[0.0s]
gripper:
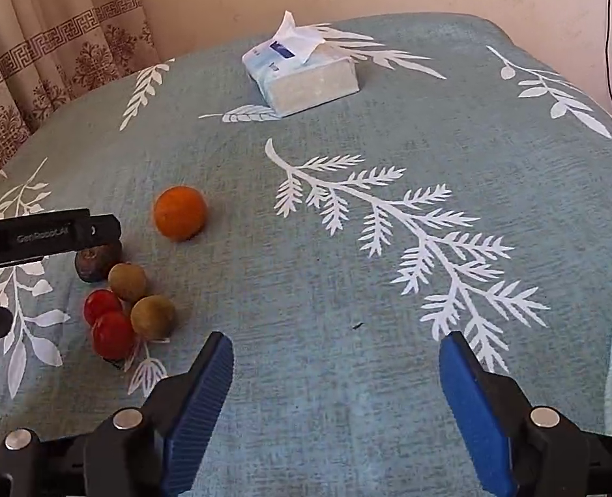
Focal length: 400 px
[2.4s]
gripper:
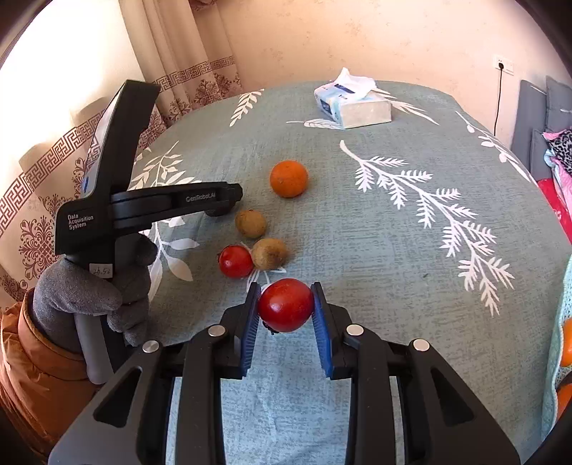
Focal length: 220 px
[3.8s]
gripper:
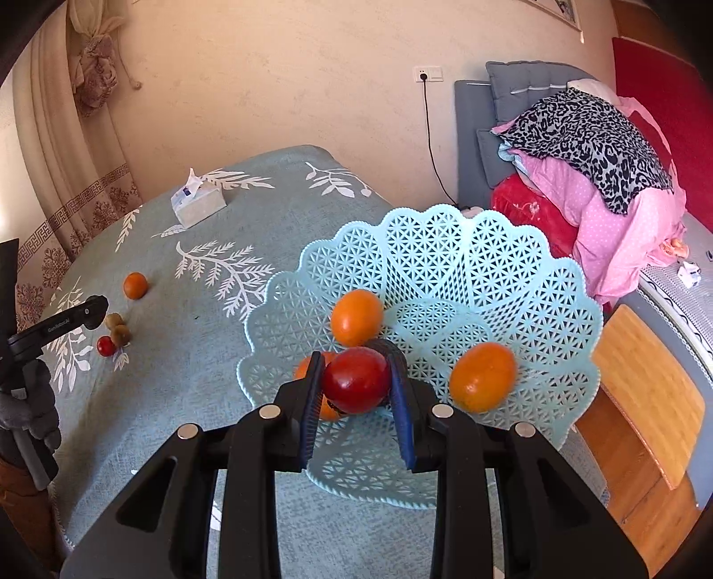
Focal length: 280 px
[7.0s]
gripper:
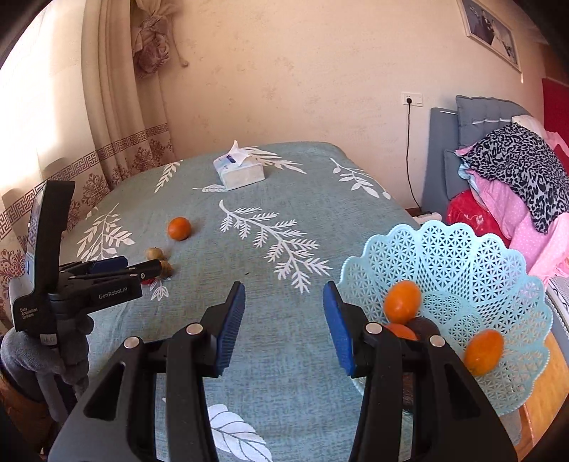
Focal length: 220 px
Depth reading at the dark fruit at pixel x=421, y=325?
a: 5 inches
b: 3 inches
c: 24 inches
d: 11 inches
a
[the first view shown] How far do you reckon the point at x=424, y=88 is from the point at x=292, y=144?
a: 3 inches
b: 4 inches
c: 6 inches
c
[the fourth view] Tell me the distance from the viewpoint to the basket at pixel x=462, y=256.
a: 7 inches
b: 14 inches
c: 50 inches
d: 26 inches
a
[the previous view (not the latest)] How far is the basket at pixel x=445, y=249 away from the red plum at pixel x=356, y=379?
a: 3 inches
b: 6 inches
b
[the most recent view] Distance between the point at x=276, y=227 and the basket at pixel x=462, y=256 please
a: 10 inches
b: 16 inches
a
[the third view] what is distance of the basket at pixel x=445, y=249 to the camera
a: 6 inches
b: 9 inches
b
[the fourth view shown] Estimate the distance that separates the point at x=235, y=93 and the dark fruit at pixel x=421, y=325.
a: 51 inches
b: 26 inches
a
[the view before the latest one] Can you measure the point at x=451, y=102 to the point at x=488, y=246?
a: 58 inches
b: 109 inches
a
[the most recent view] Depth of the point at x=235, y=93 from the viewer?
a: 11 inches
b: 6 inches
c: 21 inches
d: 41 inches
d
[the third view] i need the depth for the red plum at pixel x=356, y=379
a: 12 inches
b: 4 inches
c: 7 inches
b
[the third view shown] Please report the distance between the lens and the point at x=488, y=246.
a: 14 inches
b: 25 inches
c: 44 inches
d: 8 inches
d
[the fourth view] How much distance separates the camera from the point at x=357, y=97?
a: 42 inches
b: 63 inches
a
